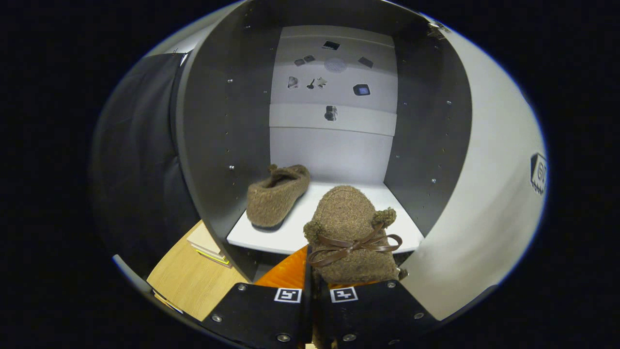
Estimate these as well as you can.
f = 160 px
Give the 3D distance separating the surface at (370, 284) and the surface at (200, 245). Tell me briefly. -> Around 53.9 centimeters, point to point.
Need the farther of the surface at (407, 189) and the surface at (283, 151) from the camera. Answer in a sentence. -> The surface at (283, 151) is the farther one.
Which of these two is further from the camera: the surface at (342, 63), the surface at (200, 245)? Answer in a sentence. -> It's the surface at (200, 245).
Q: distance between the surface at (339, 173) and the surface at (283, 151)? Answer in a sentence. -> I get 17.5 centimeters.
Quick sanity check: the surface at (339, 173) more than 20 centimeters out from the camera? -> Yes
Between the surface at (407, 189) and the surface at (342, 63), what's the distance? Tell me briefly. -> Around 41.0 centimeters, point to point.
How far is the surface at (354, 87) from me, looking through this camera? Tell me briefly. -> Approximately 34.6 centimeters.
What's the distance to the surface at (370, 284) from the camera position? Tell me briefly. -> Depth: 6.5 centimeters.
